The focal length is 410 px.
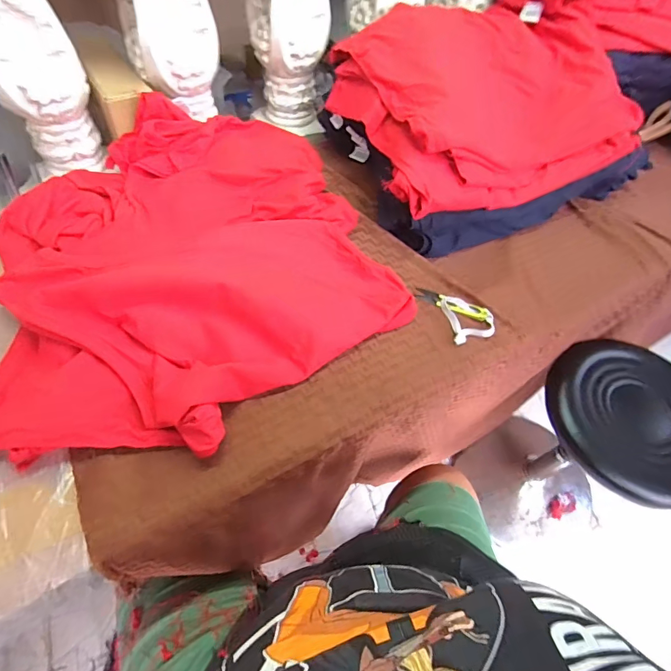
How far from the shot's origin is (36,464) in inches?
16.05

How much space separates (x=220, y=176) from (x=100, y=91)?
208 mm

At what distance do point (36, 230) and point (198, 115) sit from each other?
33.7 centimetres

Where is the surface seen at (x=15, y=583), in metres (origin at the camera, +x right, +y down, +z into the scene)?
(-0.280, 0.216, 0.350)

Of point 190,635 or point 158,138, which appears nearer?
point 190,635

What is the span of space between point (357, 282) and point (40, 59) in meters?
0.512

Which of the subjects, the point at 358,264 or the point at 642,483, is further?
the point at 642,483

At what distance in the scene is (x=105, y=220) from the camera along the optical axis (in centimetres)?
55.6

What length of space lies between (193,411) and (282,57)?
0.643 meters

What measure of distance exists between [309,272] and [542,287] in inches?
14.17

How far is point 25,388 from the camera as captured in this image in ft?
1.410

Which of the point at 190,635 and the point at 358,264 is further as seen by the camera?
the point at 358,264

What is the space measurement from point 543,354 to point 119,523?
604 mm

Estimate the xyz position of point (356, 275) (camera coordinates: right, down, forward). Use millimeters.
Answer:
(28, -80, 548)

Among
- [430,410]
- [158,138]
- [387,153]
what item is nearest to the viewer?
[430,410]

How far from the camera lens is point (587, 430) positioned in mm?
738

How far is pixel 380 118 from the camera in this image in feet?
2.051

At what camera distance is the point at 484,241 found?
2.248ft

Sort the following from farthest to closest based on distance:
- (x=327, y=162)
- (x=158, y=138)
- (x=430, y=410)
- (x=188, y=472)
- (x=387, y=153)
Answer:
1. (x=327, y=162)
2. (x=158, y=138)
3. (x=387, y=153)
4. (x=430, y=410)
5. (x=188, y=472)

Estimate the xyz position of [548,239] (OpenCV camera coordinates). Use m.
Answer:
(0.365, -0.164, 0.702)

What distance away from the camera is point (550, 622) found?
0.205 m

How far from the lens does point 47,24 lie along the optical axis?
1.736ft

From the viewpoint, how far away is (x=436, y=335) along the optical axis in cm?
53.4
